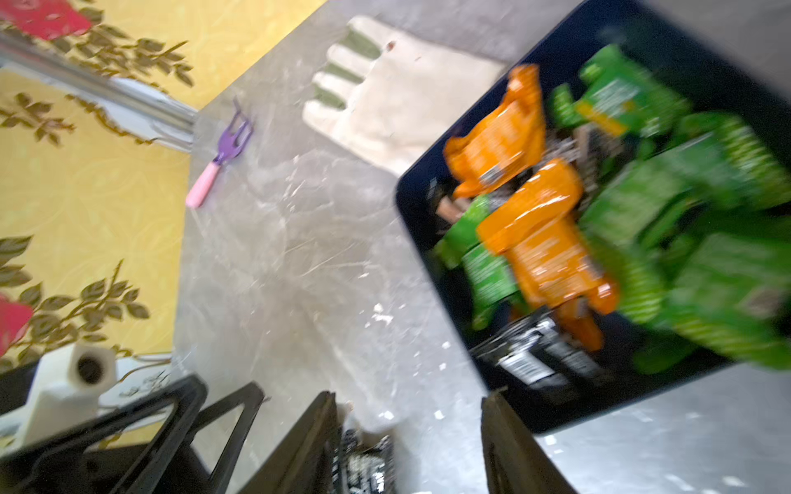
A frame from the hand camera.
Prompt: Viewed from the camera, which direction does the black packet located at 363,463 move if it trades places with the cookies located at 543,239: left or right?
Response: right

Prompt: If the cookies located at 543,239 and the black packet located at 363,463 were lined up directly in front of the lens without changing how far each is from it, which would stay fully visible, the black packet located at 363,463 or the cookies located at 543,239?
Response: the cookies

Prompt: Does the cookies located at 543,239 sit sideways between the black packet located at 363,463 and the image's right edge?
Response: yes

